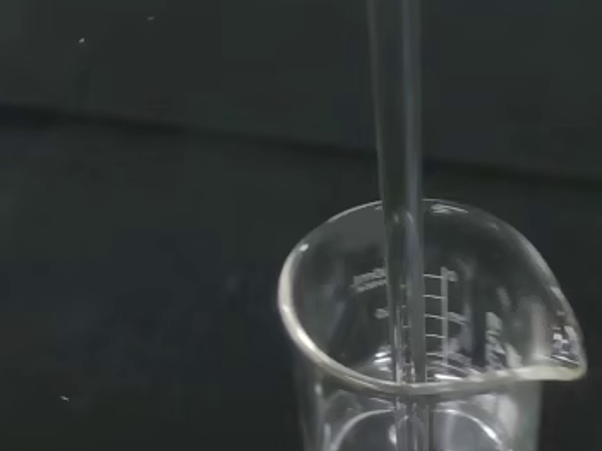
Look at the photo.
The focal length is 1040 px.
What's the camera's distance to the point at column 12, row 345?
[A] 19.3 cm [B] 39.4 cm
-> [B]
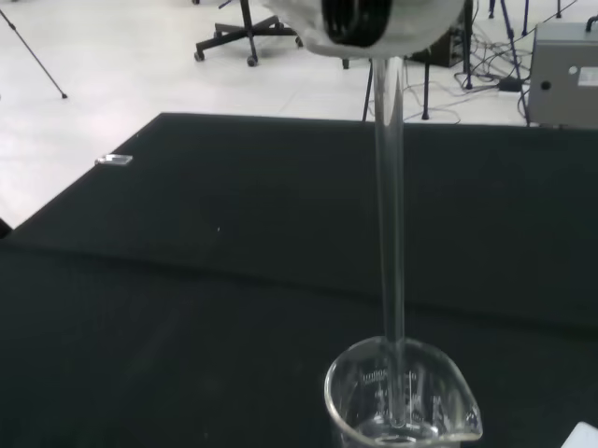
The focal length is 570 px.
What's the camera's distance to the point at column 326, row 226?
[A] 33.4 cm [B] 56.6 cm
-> [B]
